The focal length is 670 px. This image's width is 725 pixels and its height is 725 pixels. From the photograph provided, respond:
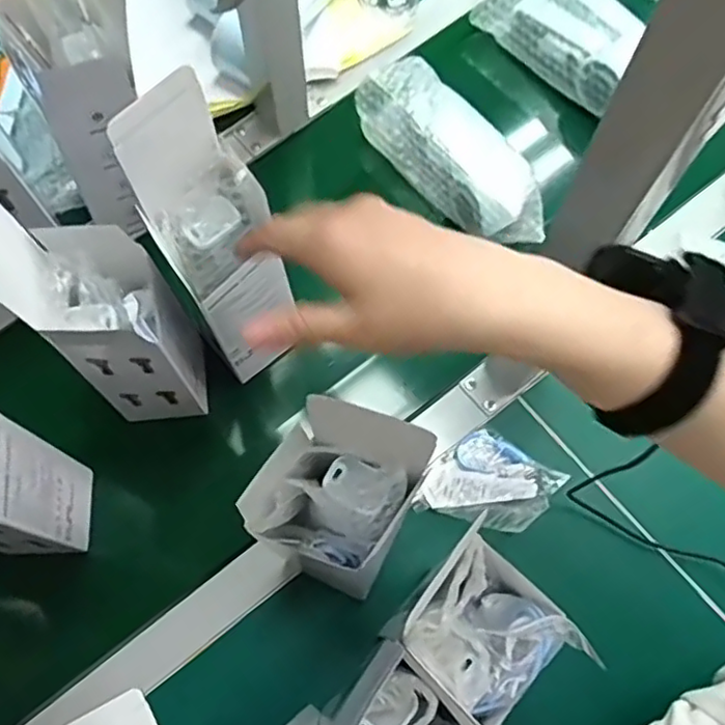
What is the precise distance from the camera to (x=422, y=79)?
65.1 centimetres

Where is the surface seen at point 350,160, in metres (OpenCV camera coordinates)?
(-0.015, -0.213, 0.745)

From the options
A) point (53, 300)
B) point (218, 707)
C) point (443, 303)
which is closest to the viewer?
point (443, 303)

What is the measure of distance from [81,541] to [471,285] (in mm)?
417

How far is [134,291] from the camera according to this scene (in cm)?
47.2

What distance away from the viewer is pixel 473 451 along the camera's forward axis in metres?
0.565

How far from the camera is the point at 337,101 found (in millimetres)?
693

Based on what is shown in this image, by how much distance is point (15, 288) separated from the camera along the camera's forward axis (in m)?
0.392

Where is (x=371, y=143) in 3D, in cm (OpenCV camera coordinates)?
(0.7, -20.8, 67.6)

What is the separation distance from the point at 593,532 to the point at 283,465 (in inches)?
11.87

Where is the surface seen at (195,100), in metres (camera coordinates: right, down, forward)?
(-0.105, -0.162, 0.433)

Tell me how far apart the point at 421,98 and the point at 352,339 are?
42.6cm

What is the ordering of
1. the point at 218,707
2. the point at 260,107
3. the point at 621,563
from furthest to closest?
the point at 260,107 → the point at 621,563 → the point at 218,707

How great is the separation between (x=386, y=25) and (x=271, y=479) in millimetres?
573

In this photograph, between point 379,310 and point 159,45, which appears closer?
point 379,310

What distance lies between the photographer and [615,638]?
0.536 m

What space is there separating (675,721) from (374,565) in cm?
23.0

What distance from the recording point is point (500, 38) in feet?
2.390

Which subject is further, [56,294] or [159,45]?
[159,45]

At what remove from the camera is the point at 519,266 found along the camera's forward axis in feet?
0.880

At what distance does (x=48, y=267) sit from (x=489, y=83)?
0.547 meters

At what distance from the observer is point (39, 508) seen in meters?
0.454
